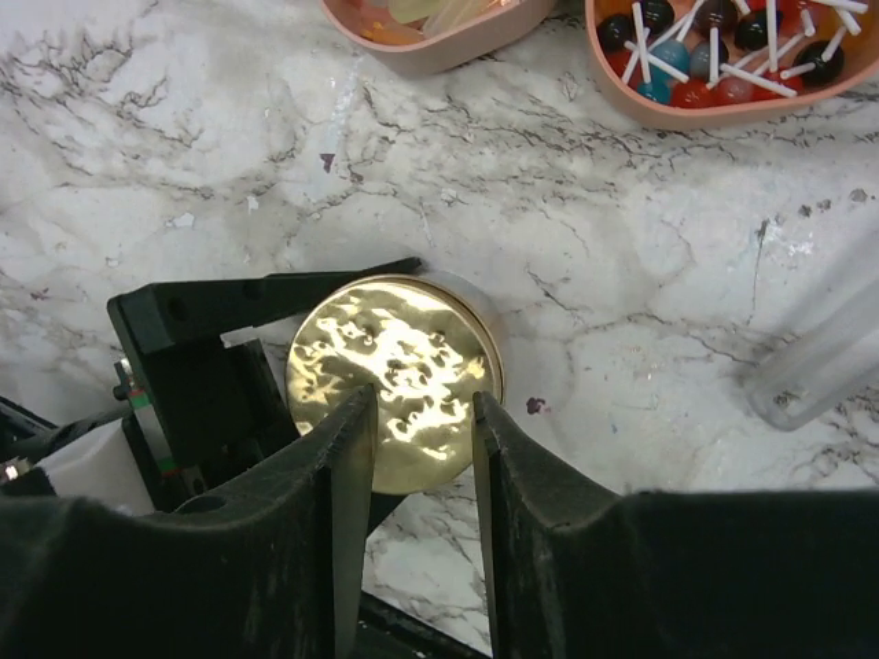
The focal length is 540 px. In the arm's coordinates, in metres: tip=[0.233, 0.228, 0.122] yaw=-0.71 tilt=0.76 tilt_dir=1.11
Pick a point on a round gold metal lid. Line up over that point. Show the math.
Round gold metal lid: at (392, 332)
Spot straight below the gripper: (458, 369)
Error right in the image ≈ -0.023 m
Error up in the image ≈ 0.013 m
Image right, in the arm's axes = (cos(yaw), sin(yaw)) = (cos(-0.71), sin(-0.71)) = (0.758, -0.652)
Image up, in the arm's axes = (-sin(yaw), cos(yaw)) = (0.652, 0.758)
Move = error right · image right + error up · image up = -0.023 · (0.758, -0.652) + 0.013 · (0.652, 0.758) = (-0.009, 0.025) m
Goal = tip + move = (0.233, 0.228) + (-0.009, 0.025) = (0.224, 0.253) m
Length of the move = √((-0.009)² + 0.025²) = 0.027 m
Lined up to begin with (within 0.02 m)? 0.027 ≥ 0.02, so no
